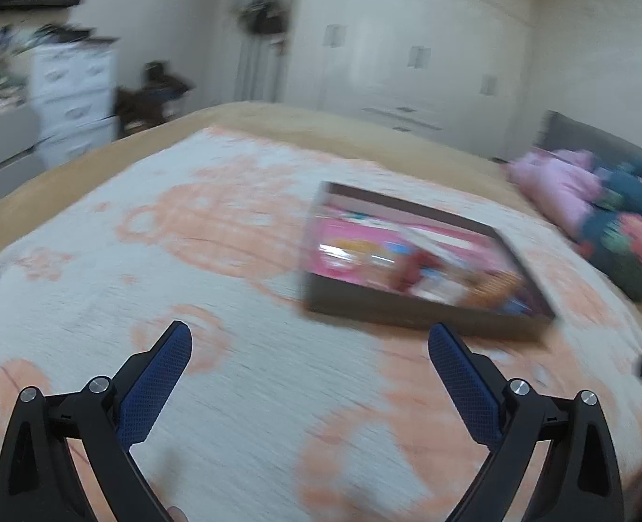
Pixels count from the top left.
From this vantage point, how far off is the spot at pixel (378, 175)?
24.2 inches
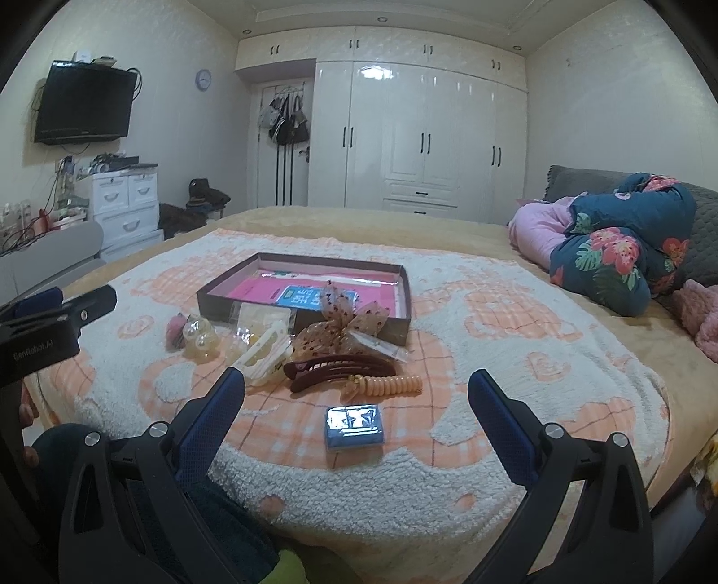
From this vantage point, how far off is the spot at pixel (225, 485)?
6.0 inches
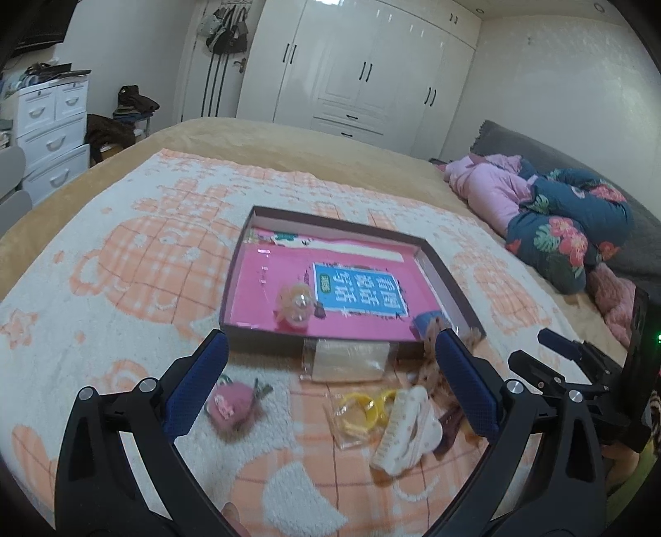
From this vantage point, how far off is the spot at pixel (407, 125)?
97.5 inches
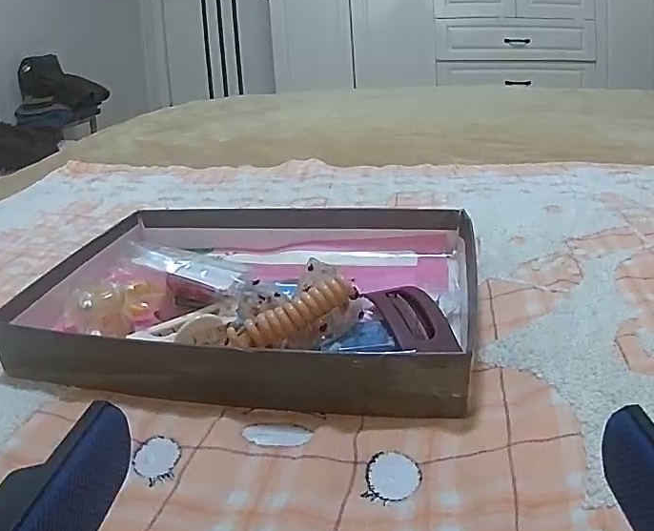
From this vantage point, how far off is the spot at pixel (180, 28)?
131.1 inches
